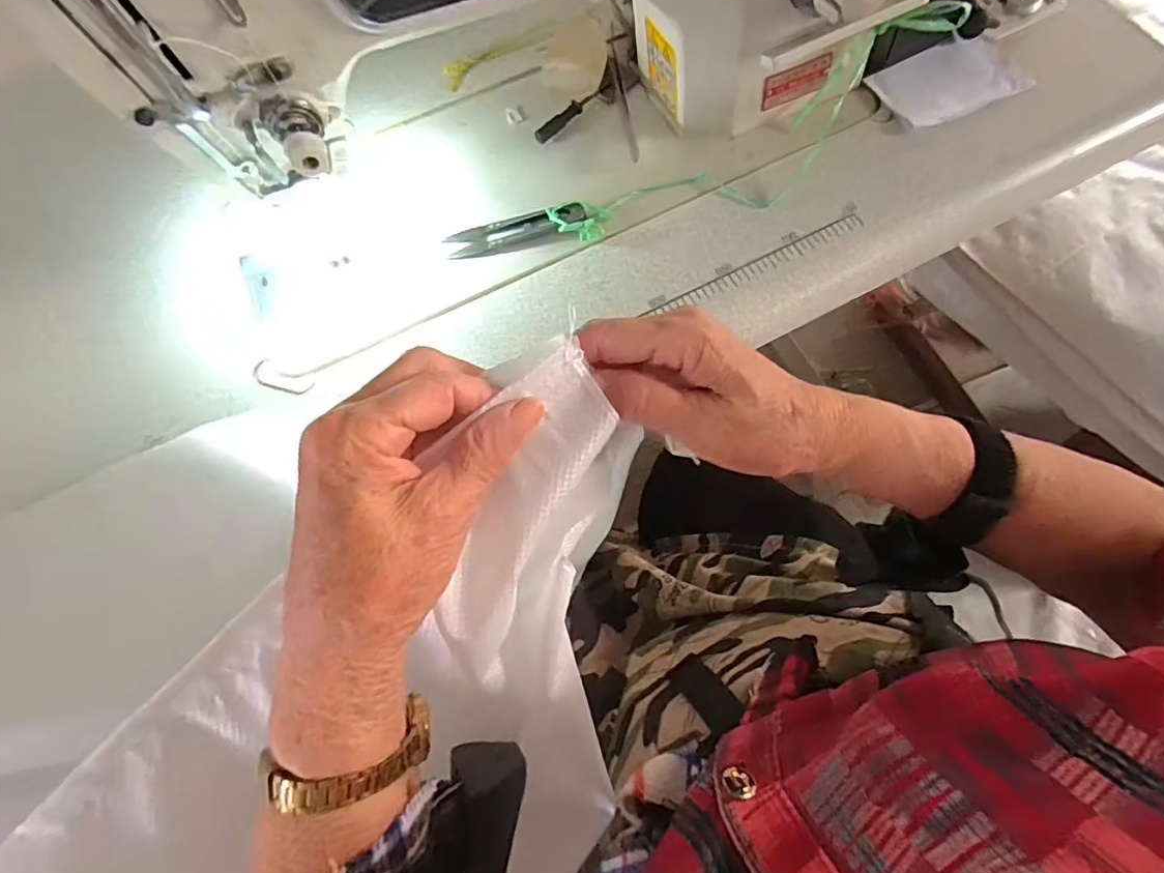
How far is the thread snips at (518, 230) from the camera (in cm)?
39.5
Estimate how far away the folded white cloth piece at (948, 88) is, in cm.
42.7
